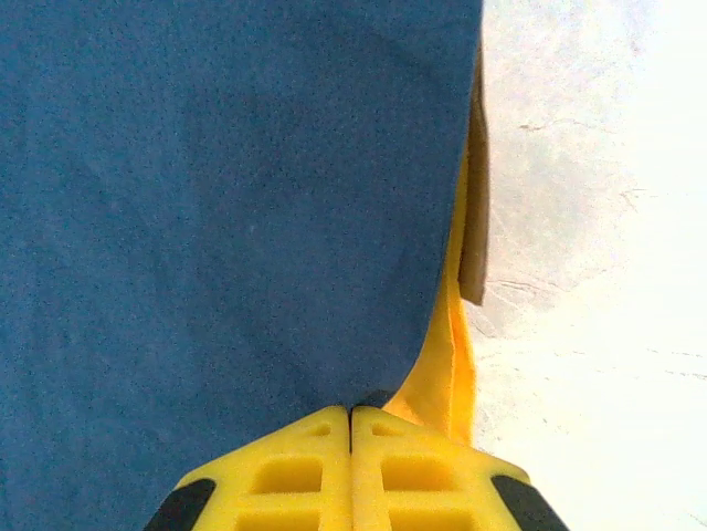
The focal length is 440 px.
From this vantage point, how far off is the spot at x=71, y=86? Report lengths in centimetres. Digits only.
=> 11.5
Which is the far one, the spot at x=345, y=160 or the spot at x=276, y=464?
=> spot at x=345, y=160
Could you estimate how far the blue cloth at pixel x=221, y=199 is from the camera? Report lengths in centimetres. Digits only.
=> 11.2
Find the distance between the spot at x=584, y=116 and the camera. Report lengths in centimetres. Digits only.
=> 12.5
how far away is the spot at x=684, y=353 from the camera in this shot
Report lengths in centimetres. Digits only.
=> 12.9
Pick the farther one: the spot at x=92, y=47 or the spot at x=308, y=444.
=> spot at x=92, y=47
